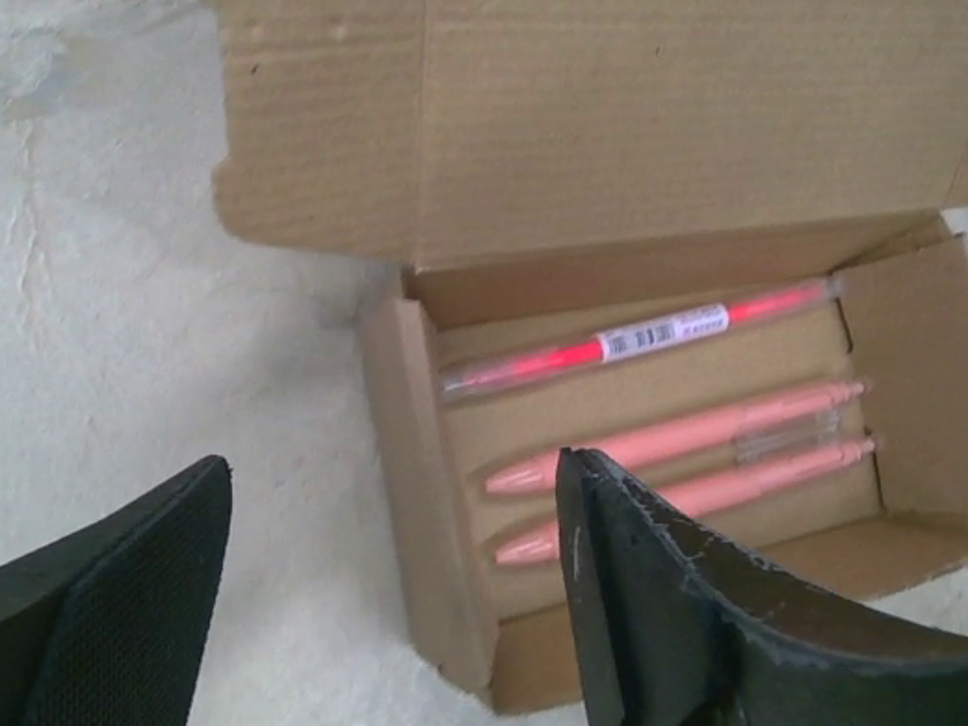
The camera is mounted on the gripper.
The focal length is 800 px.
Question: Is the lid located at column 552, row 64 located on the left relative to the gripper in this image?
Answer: no

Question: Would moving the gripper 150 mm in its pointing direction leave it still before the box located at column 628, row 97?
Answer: no

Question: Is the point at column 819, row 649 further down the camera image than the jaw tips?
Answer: Yes.

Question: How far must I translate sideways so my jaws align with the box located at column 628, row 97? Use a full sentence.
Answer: Lining my fingers up with the box located at column 628, row 97 takes a sideways move of 51 mm right.

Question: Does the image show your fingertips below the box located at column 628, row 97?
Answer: Yes.

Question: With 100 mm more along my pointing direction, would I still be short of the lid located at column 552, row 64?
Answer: no

